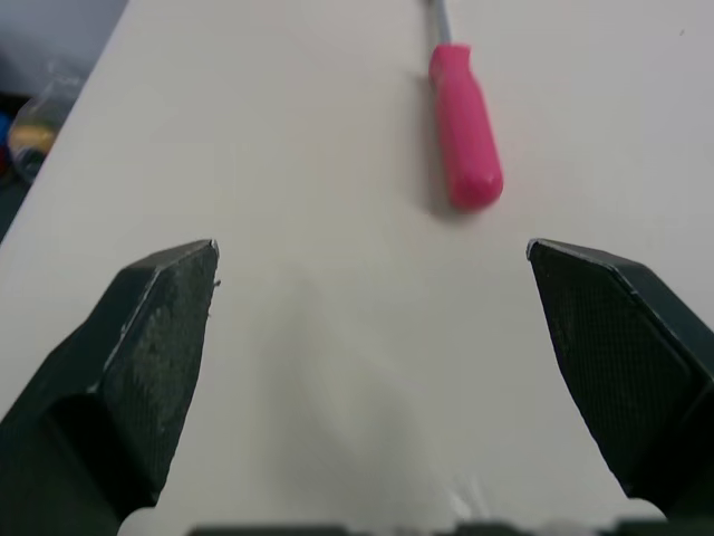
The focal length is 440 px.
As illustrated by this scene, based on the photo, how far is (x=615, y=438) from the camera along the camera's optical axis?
0.070 metres

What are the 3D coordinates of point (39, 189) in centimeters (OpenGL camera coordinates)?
(-13.2, 3.2, -17.9)

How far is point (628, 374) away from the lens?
66 millimetres

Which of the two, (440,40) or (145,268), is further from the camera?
(440,40)

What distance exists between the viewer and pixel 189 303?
0.080 m

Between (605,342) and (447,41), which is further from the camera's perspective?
(447,41)

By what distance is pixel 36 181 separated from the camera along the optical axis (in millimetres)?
183

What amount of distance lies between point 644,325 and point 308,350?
97 mm

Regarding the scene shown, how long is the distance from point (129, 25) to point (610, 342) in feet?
0.932

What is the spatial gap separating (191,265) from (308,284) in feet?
0.230

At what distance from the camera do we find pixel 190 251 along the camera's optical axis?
8.4 centimetres

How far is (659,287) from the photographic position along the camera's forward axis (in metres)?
0.066

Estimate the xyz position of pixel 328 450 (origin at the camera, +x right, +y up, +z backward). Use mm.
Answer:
(-9, -53, -127)

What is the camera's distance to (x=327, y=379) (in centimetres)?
13.7

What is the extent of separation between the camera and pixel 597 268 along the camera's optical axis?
0.074 m

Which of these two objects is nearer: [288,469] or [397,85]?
[288,469]

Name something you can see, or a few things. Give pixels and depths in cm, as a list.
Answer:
- screwdriver [464,123]: 17.8 cm

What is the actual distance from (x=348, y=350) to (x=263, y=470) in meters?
0.043
